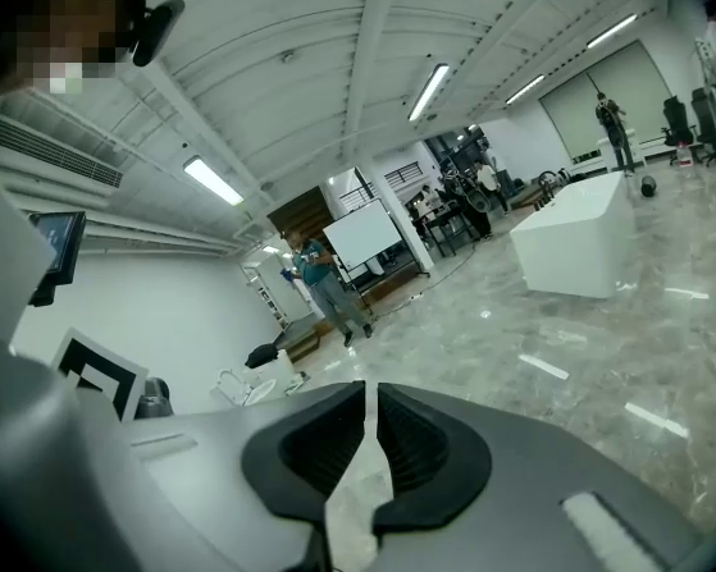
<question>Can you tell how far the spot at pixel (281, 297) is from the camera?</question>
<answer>185.3 in.</answer>
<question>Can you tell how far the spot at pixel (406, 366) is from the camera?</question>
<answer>59.6 in.</answer>
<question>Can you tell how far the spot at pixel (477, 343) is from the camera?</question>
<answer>48.8 in.</answer>
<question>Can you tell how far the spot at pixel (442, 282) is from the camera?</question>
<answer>106.6 in.</answer>
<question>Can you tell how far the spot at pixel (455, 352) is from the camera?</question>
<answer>51.6 in.</answer>
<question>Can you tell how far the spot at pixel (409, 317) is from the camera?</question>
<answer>90.8 in.</answer>
